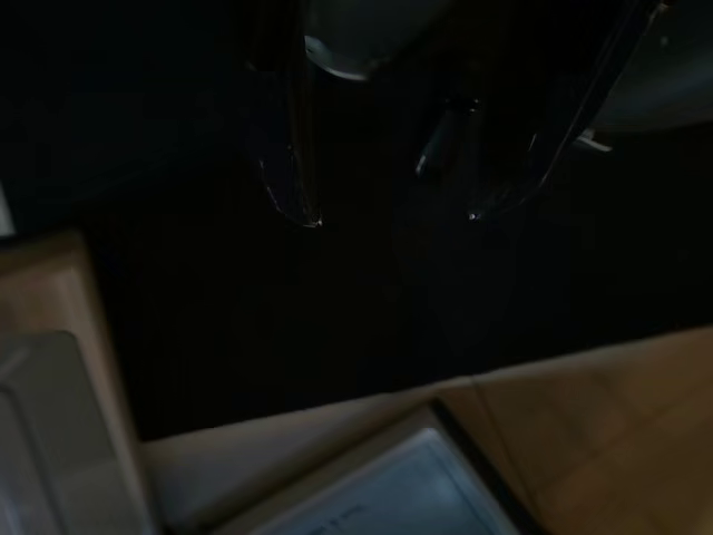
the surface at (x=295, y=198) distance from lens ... 9.1 cm.
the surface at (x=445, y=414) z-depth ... 70.6 cm.
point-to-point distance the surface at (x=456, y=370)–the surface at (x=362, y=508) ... 25.9 cm.
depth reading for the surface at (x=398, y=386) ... 71.0 cm.
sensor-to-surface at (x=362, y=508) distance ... 62.5 cm.
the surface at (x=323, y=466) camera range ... 70.8 cm.
